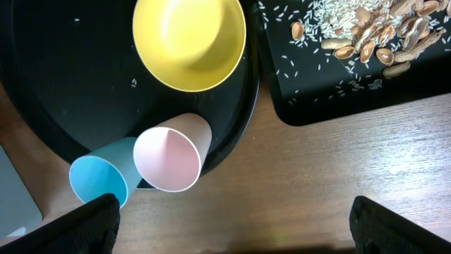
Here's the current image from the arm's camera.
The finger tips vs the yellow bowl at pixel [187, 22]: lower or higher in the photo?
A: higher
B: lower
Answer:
B
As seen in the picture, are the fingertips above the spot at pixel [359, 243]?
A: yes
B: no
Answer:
A
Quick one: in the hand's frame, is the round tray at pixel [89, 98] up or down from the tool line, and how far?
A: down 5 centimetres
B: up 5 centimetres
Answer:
A
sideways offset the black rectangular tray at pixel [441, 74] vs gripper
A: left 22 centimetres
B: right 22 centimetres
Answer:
B
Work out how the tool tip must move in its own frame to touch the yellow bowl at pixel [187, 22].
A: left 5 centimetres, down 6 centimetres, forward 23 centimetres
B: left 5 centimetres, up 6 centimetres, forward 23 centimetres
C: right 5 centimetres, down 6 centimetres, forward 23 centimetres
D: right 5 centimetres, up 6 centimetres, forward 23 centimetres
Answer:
B
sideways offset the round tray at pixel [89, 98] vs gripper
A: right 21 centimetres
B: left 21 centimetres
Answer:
B
